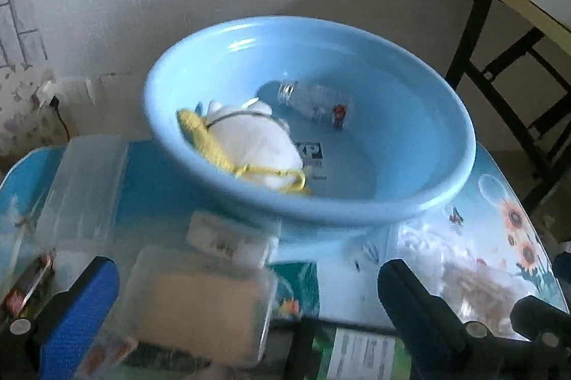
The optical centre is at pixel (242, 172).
1. What is the position of the dark green packet expressed in the camera frame? Axes: x right, y down, z forward. Answer in millimetres.
(62, 113, 150)
2. Along the camera axes (x right, y down, z forward), how far is the wrapped snack from the camera in each direction? Give signed values in millimetres.
(-156, 82, 177)
